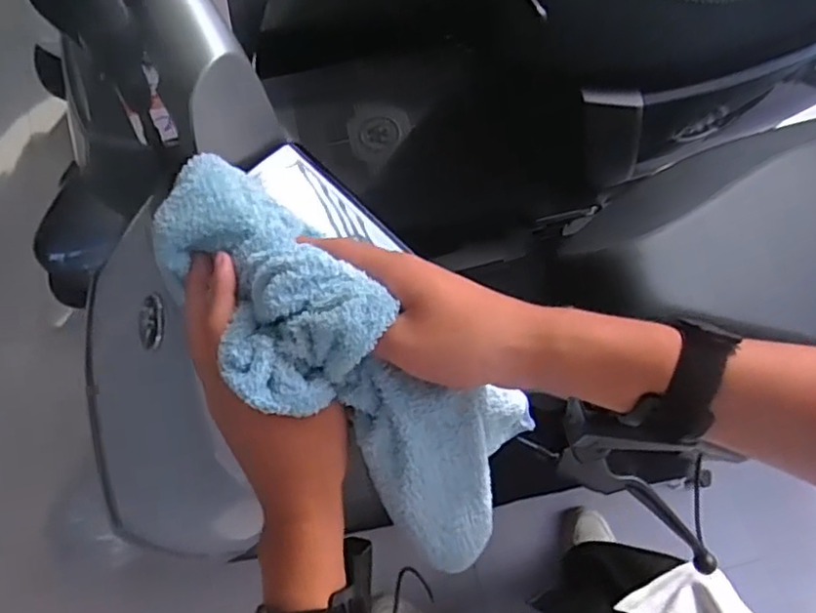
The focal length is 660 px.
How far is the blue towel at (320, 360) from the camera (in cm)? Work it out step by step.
Edges: (155, 213), (491, 505)
True size ≈ 24.6 cm
Size in the image = √((491 - 155)² + (505 - 213)²) = 445 px
Distance from the camera = focal length × true size / size in the image = 660 × 24.6 / 445 = 36.5 cm
